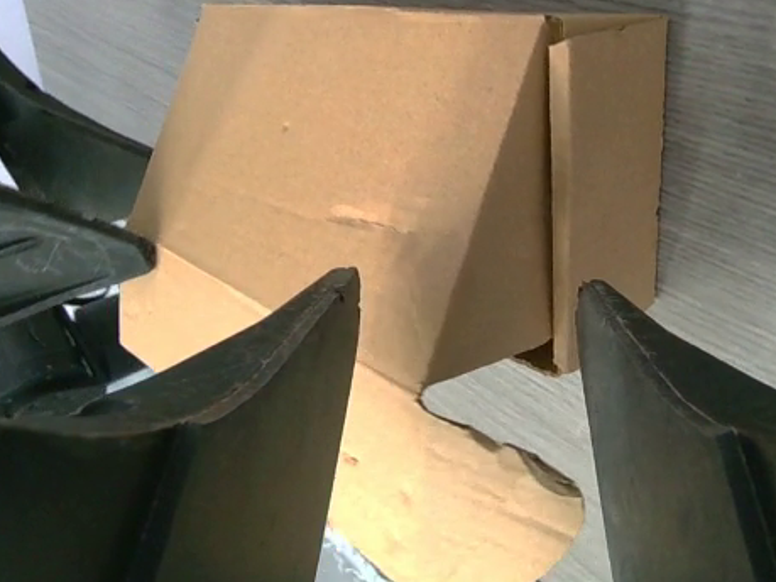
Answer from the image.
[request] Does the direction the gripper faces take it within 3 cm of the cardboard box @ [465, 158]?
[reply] yes
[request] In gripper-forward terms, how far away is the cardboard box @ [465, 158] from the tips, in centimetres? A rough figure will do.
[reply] 3 cm
